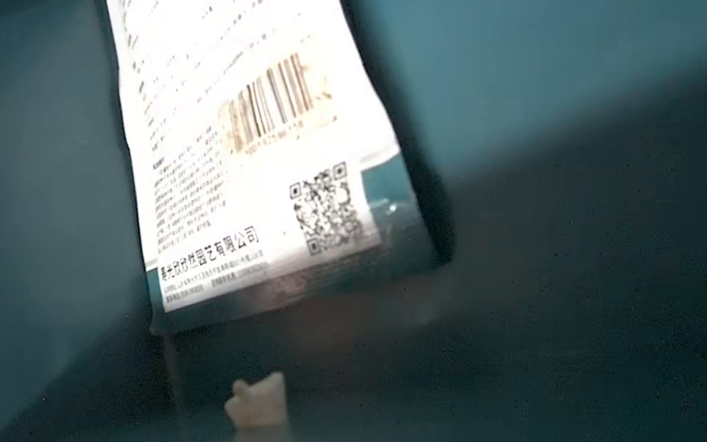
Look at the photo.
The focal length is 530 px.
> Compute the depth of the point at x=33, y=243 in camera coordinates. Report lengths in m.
~0.144 m.
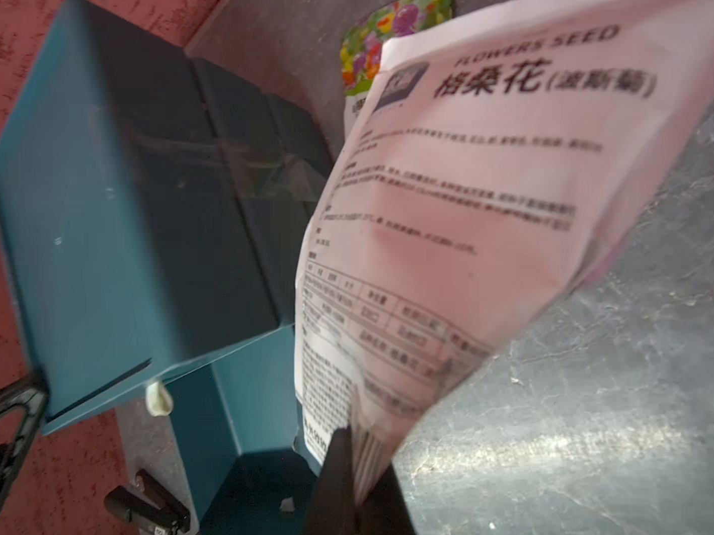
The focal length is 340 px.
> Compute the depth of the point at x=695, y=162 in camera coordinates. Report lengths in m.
~0.227 m.
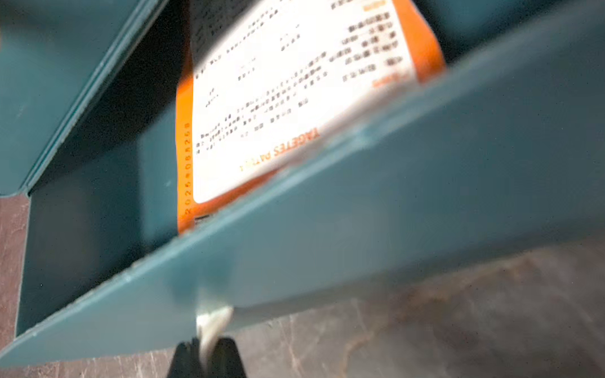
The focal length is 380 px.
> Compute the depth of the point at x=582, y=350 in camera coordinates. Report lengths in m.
~0.103 m.
